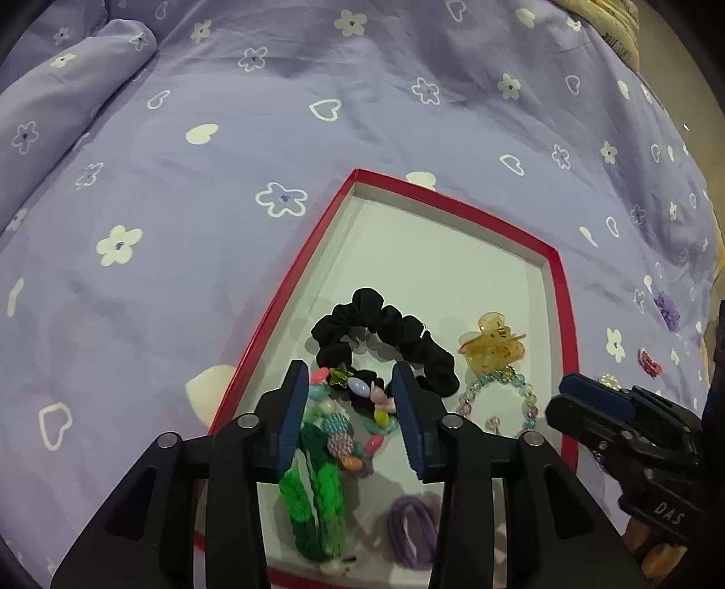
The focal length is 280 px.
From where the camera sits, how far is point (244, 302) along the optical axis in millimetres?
167

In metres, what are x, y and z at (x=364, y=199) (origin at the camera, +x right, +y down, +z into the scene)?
(0.014, -0.090, 0.243)

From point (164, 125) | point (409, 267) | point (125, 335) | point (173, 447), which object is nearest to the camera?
point (173, 447)

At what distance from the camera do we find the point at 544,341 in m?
0.192

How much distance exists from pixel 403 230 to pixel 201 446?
212 millimetres

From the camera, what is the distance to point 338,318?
0.160 m

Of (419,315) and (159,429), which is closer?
(159,429)

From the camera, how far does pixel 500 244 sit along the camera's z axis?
23.8 centimetres

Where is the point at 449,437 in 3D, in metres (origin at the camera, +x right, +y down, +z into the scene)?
(0.029, 0.041, 0.071)

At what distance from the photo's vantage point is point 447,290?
0.668 ft

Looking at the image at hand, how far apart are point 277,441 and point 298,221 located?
16.9 centimetres

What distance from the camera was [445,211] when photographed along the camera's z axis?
0.771 feet

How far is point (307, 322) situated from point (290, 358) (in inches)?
1.01

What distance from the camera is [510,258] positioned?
23.5 centimetres

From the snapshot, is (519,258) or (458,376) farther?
(519,258)

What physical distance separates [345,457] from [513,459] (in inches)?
3.35

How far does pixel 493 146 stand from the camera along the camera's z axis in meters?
0.291

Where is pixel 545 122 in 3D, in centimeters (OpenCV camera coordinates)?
(31.4, -28.2, 29.7)

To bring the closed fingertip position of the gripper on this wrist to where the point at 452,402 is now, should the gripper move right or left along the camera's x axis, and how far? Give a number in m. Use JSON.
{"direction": "right", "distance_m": 0.064}

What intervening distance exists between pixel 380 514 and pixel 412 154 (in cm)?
32.0

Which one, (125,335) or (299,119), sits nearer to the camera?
(125,335)

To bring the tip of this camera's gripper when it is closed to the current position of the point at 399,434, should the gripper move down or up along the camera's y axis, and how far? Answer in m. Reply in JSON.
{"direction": "down", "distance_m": 0.043}

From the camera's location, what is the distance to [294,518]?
0.101 m

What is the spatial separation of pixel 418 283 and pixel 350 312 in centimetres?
6.8

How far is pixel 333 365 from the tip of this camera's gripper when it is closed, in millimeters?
20

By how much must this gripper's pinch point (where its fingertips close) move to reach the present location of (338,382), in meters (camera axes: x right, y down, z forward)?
(-0.006, 0.009, 0.012)

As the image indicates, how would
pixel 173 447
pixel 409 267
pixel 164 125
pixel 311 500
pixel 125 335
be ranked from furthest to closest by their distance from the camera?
1. pixel 164 125
2. pixel 409 267
3. pixel 125 335
4. pixel 311 500
5. pixel 173 447
